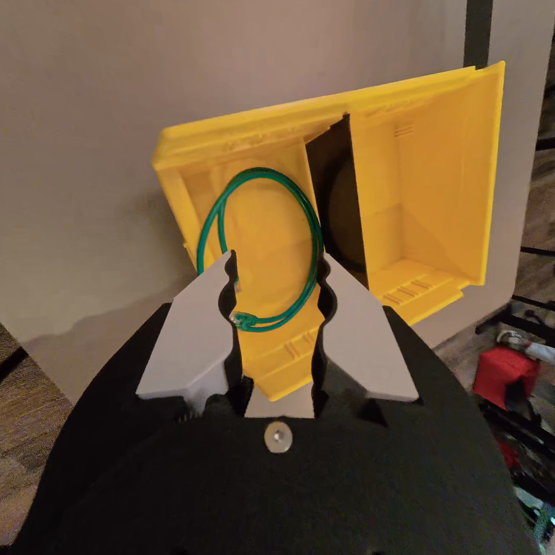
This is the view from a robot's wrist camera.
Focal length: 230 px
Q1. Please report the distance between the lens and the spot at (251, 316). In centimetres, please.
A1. 23.3 centimetres

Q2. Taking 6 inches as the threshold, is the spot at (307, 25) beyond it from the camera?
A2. yep

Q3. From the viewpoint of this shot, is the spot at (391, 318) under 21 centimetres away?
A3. yep

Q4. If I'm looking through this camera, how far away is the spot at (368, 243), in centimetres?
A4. 32.3 centimetres

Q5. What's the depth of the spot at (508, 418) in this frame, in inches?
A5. 87.1 inches

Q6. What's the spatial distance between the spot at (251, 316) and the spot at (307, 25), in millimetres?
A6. 287 millimetres

